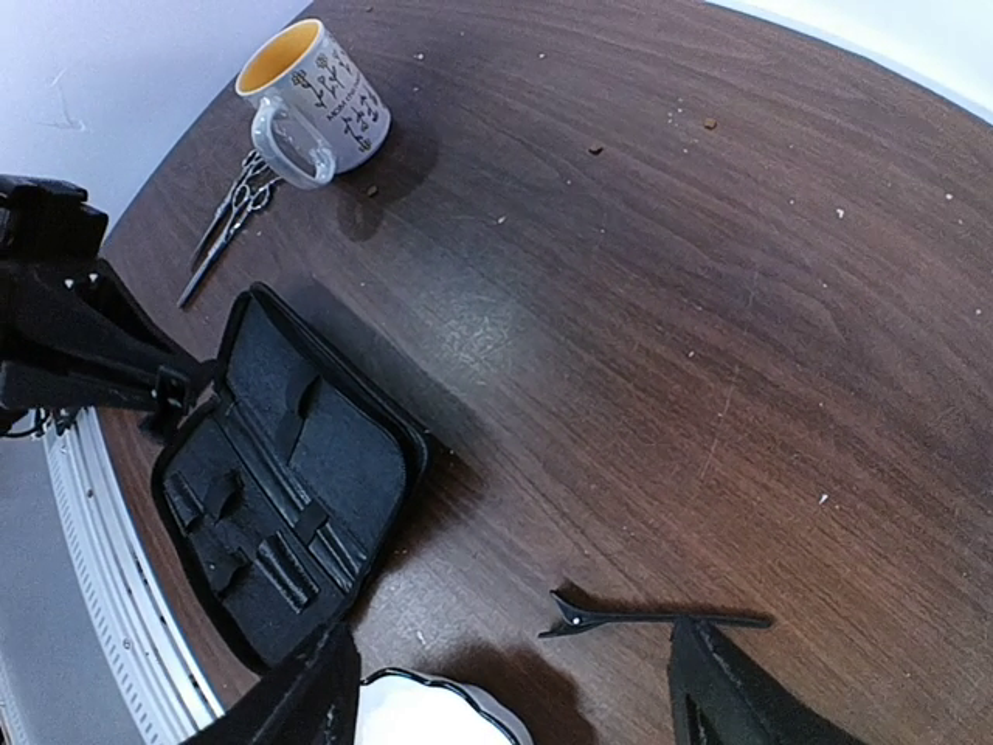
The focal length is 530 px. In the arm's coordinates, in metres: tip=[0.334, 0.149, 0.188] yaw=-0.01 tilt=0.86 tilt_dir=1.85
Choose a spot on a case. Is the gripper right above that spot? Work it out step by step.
Case: at (284, 481)
Going straight down, the gripper lands at: (622, 602)
Offset right in the image ≈ -0.219 m
Offset up in the image ≈ 0.075 m
Image right, in the arm's axes = (cos(yaw), sin(yaw)) = (cos(-0.01), sin(-0.01)) = (1.000, -0.010)
Image up, in the arm's axes = (-sin(yaw), cos(yaw)) = (0.010, 1.000)
Move = offset right * image right + offset up * image up = -0.219 * (1.000, -0.010) + 0.075 * (0.010, 1.000) = (-0.218, 0.077) m
New position = tip + move = (0.334, 0.149) + (-0.218, 0.077) = (0.116, 0.226) m
Distance to move = sqrt((-0.218)^2 + 0.077^2) = 0.231 m
Lined up (within 0.02 m)? 0.231 >= 0.02, so no
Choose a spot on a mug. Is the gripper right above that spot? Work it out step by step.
Mug: at (321, 120)
Going straight down, the gripper lands at: (622, 602)
Offset right in the image ≈ -0.186 m
Offset up in the image ≈ 0.341 m
Image right, in the arm's axes = (cos(yaw), sin(yaw)) = (cos(-0.01), sin(-0.01)) = (1.000, -0.010)
Image up, in the arm's axes = (-sin(yaw), cos(yaw)) = (0.010, 1.000)
Move = offset right * image right + offset up * image up = -0.186 * (1.000, -0.010) + 0.341 * (0.010, 1.000) = (-0.183, 0.343) m
New position = tip + move = (0.334, 0.149) + (-0.183, 0.343) = (0.151, 0.492) m
Distance to move = sqrt((-0.183)^2 + 0.343^2) = 0.389 m
Lined up (within 0.02 m)? 0.389 >= 0.02, so no
